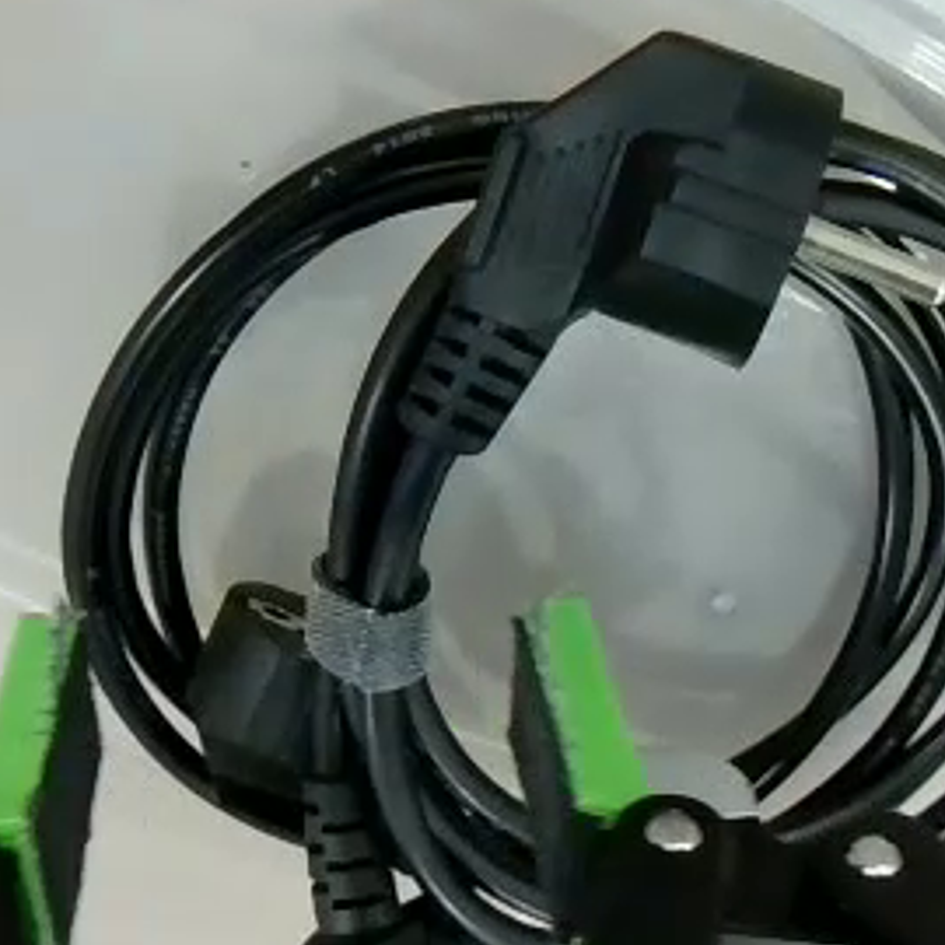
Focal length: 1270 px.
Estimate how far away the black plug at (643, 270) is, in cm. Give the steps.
True span ~ 3.9 cm
Edge pixels: (477, 209), (766, 315)
Span in the image = sqrt((766 - 477)**2 + (315 - 209)**2) = 308 px
Distance from the camera = focal length * true span / span in the image = 1270 * 3.9 / 308 = 16.1 cm
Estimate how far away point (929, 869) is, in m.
0.09
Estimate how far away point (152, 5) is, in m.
0.20
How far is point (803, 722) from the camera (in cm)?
22.1
